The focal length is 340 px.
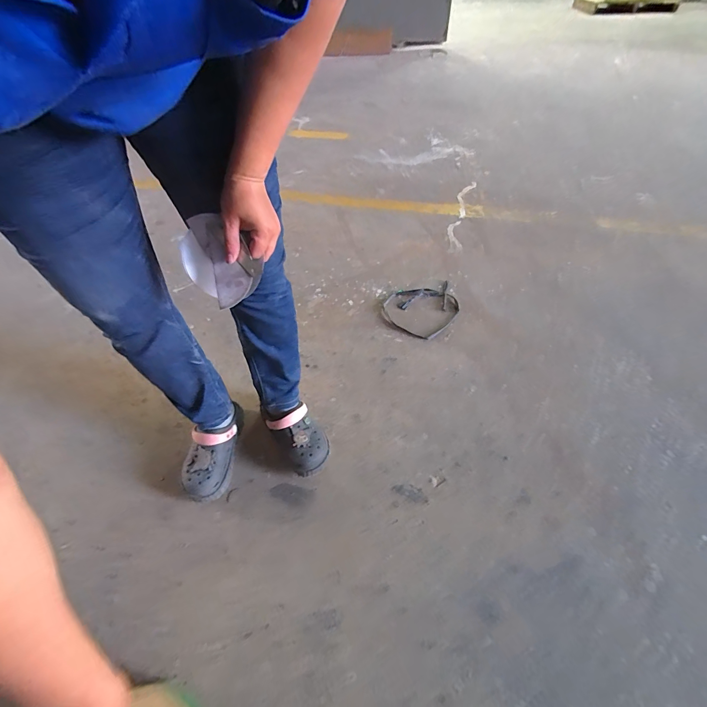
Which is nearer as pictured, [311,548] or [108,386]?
[311,548]

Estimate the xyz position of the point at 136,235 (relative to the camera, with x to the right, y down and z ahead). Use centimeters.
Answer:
(-32.0, -17.4, 50.5)

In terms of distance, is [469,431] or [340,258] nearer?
[469,431]

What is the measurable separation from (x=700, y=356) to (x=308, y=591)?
1245 millimetres

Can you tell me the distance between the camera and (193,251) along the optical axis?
503mm

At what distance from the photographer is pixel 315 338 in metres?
1.08

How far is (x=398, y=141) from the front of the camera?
2.20 meters

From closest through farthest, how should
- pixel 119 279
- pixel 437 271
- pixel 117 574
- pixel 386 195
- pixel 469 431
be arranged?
1. pixel 119 279
2. pixel 117 574
3. pixel 469 431
4. pixel 437 271
5. pixel 386 195

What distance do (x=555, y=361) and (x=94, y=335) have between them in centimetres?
146.0

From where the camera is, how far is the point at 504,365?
1.01m

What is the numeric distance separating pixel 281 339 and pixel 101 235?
1.076 ft

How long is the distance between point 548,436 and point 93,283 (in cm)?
97.7

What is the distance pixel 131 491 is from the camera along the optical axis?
0.79 meters

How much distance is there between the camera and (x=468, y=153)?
2009mm

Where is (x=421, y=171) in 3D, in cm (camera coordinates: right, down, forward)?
(38.2, -101.6, 190.9)

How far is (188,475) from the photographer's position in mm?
760

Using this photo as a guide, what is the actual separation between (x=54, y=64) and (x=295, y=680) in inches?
32.67

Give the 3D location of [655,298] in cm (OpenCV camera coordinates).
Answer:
(110.9, -20.0, 125.4)

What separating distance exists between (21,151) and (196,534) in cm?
72.0

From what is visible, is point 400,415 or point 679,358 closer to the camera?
point 400,415

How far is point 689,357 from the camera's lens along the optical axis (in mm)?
1026

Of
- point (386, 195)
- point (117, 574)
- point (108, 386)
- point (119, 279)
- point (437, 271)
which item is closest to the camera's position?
point (119, 279)

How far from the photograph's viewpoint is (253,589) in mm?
679
